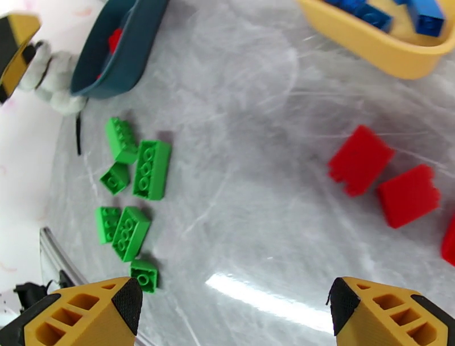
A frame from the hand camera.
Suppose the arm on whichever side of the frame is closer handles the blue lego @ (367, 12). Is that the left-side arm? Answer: no
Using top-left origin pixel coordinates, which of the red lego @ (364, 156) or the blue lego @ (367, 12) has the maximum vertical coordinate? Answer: the red lego
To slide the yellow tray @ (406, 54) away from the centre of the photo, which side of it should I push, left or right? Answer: left
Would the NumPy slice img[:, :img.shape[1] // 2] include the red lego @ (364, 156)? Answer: no
